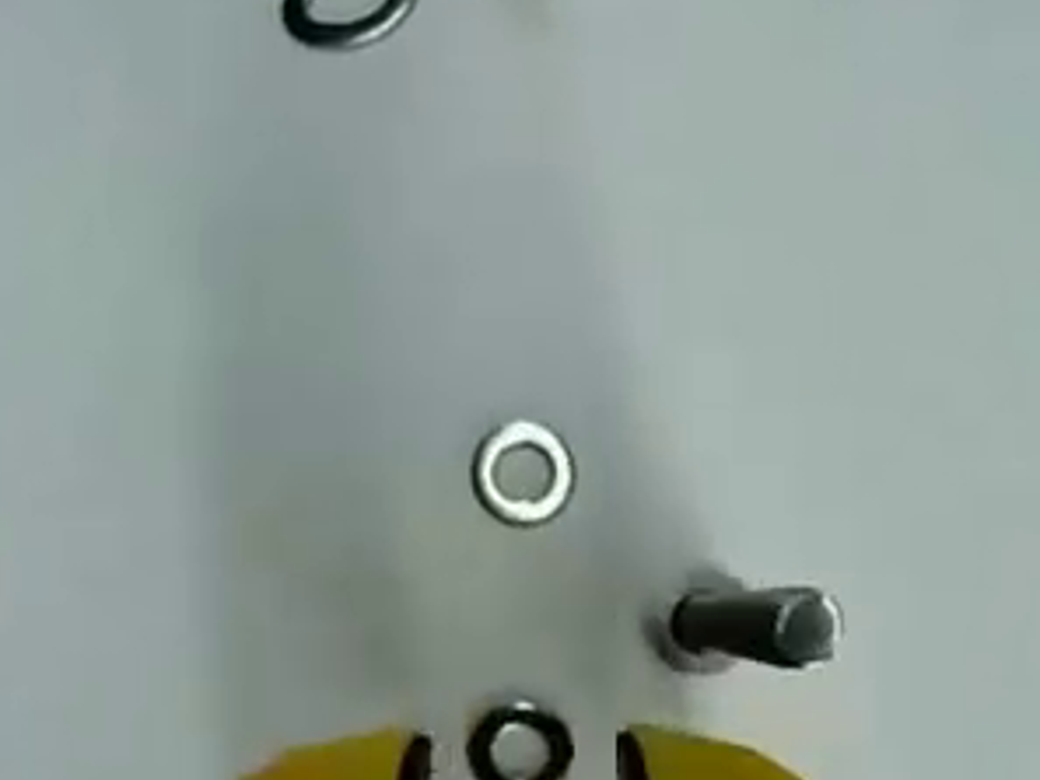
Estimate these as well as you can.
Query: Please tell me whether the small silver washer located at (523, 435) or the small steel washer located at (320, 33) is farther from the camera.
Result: the small steel washer
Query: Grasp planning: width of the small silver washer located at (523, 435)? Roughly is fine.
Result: 0.02 m
